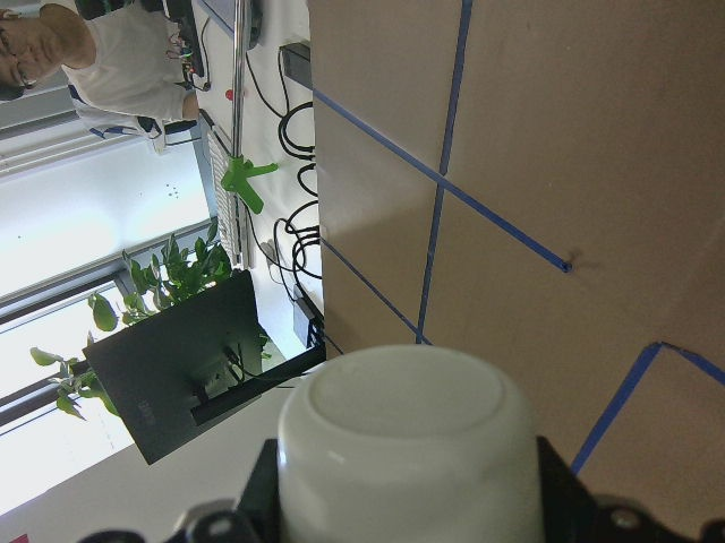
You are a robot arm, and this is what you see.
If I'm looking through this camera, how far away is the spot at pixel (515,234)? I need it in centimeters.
approx. 47 cm
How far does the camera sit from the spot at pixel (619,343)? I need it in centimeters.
approx. 43 cm
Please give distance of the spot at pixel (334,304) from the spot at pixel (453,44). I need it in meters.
approx. 0.53 m
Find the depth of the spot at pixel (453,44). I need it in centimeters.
approx. 44 cm
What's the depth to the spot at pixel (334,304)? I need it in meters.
approx. 0.90 m
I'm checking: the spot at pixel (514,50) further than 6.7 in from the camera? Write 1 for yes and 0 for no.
1
